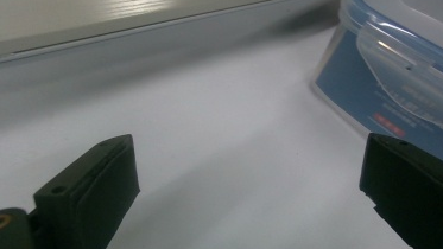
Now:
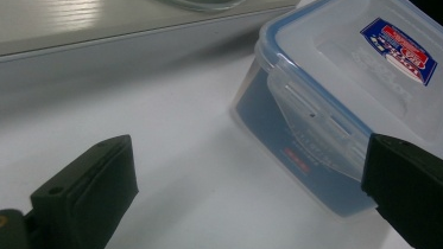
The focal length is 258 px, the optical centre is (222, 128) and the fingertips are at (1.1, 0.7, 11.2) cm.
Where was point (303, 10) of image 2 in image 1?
out of view
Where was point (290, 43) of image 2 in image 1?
[378, 2]
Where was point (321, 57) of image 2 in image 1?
[414, 12]
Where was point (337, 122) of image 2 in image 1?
[441, 70]
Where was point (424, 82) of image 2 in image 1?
out of view
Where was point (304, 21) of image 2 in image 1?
out of view
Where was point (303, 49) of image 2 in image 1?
[393, 6]
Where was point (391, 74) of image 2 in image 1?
out of view
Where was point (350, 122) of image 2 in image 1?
out of view
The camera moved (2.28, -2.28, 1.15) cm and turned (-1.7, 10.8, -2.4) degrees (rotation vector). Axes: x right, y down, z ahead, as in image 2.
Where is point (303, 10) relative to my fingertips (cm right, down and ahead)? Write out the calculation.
Same point in image 1: out of view, so can't triangulate
Depth ≈ 15.3 cm
Right of the camera = (x - centre x) * depth / focal length = (303 - 222) * 15.3 / 258 = 4.8 cm
Down from the camera = (y - centre y) * depth / focal length = (10 - 128) * 15.3 / 258 = -7.0 cm
From the fingertips = (right, down, depth) - fingertips = (4.8, -7.0, 15.3) - (1.1, 0.7, 11.2) = (3.7, -7.7, 4.1) cm
Between the fingers? no
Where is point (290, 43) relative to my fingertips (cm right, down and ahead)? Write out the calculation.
Same point in image 1: (378, 2)
Lens distortion: small
With the camera's turn undone = (378, 2) rotated by (1.7, -10.8, 2.4) degrees = (324, 9)
Shift in x = 324 - 290 = 34 px
Pixels from centre = 324 - 222 = 102 px
Depth = (focal length * move right - pixels from centre * move ahead) / shift = (258 * 2.28 - 102 * 1.15) / 34 = (588.24 - 117.3) / 34 = 470.94 / 34 = 13.9 cm
Right of the camera = (x - centre x) * depth / focal length = (290 - 222) * 13.9 / 258 = 3.7 cm
Down from the camera = (y - centre y) * depth / focal length = (43 - 128) * 13.9 / 258 = -4.6 cm
From the fingertips = (right, down, depth) - fingertips = (3.7, -4.6, 13.9) - (1.1, 0.7, 11.2) = (2.6, -5.3, 2.7) cm
Between the fingers? no
